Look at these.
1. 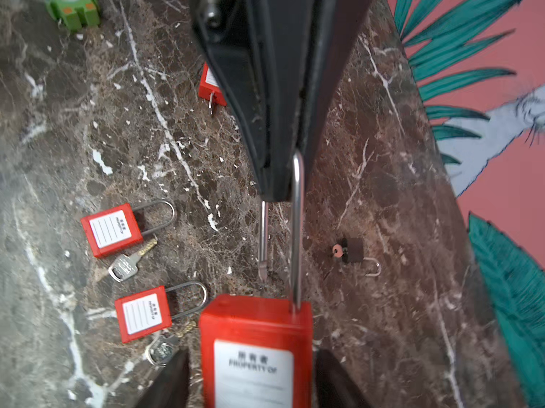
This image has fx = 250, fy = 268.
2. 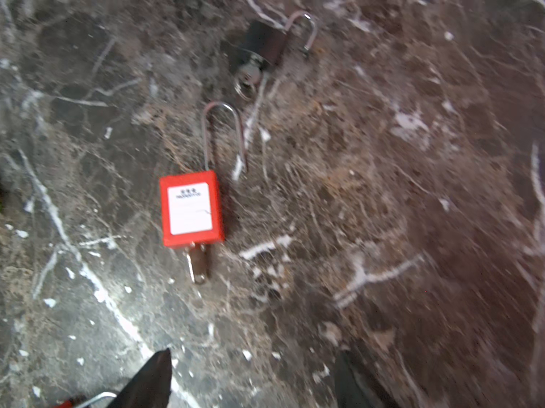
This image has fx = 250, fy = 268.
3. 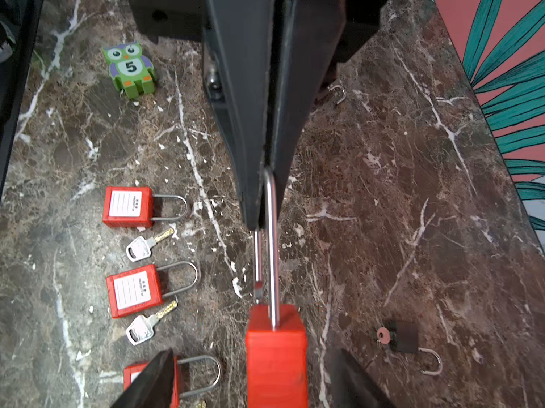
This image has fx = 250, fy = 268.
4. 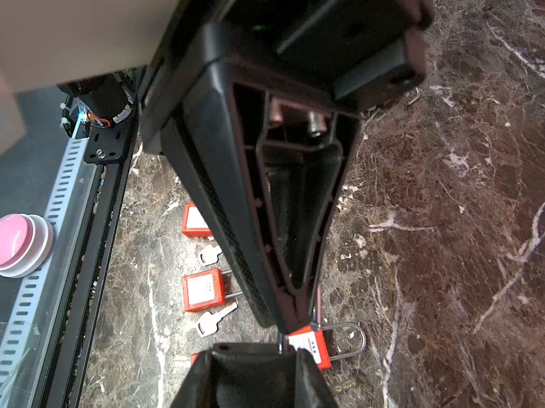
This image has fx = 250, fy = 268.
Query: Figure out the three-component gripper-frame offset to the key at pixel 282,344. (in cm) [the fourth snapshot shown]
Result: right 1.3; up 0.8; forward 0.2
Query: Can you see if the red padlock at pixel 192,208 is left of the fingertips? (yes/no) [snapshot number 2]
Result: yes
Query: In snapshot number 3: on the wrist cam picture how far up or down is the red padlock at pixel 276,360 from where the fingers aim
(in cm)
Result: up 1.3
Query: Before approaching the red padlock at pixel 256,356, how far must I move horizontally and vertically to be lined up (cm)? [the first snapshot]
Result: right 0.3; up 1.5
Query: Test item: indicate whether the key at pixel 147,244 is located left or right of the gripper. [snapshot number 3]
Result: left
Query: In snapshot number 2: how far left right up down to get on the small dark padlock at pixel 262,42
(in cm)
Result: right 1.1; up 12.0
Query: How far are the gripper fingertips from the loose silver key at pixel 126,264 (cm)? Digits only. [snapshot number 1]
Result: 20.6
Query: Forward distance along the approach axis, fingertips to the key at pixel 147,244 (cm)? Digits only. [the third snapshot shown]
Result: 17.3
